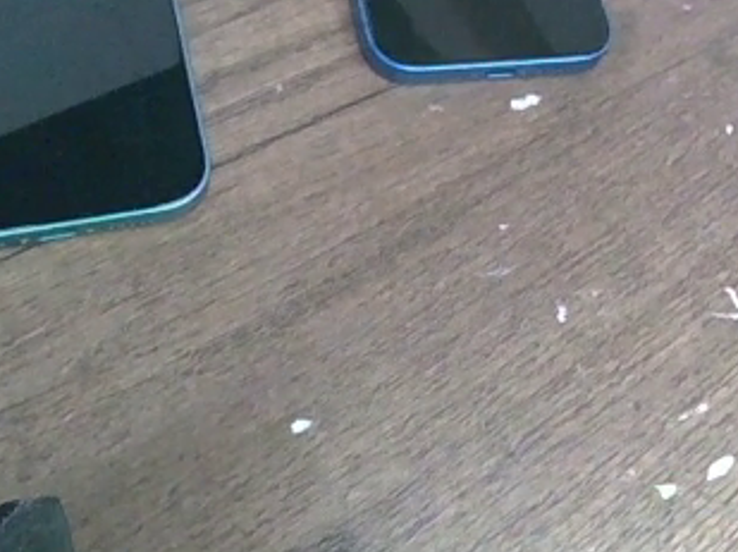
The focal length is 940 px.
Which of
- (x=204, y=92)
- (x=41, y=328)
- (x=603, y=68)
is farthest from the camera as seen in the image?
(x=603, y=68)

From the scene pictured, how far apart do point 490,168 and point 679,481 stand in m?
0.088

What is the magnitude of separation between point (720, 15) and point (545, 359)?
131 mm

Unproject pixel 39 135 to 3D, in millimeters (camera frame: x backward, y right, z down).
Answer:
(-212, -74, -32)

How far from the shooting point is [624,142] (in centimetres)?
25.1

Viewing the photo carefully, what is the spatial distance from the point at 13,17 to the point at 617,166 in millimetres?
157

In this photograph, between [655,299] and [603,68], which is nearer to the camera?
[655,299]

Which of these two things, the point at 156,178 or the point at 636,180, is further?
the point at 636,180

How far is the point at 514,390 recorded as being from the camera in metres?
0.218

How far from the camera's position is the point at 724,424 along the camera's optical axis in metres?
0.225

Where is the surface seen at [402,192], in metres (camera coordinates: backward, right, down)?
(-0.232, 0.008, -0.021)

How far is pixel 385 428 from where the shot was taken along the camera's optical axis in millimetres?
209

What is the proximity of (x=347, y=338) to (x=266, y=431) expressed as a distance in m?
0.028

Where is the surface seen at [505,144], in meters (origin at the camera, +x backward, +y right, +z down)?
(-0.243, 0.036, -0.035)

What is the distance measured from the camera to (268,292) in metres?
0.215

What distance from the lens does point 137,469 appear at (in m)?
0.196

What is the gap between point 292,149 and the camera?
0.758ft

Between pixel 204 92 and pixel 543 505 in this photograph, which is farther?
pixel 204 92

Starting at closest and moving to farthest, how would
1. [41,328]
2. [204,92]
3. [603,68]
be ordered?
[41,328], [204,92], [603,68]

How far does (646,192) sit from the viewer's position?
246 mm

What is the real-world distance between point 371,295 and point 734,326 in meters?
0.094

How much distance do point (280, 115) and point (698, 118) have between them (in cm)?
11.9

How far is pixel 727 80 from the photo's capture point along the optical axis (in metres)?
0.267
